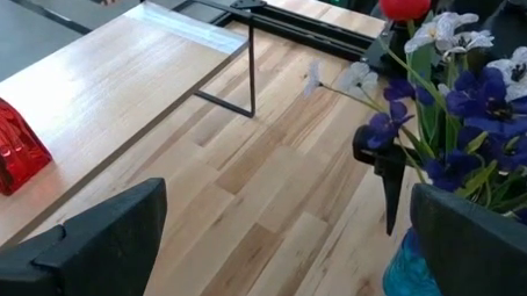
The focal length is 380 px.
Q1. How far away along the pointing direction is the bouquet at x=498, y=156 from the gripper fingertips?
A1. roughly 99mm

Q2. Estimate the left/right move needed to align the gripper with the red vase.
A2. left: 229mm

Q3. What is the depth gap between the gripper fingertips and the red vase, along the approach direction only?
A3. roughly 193mm

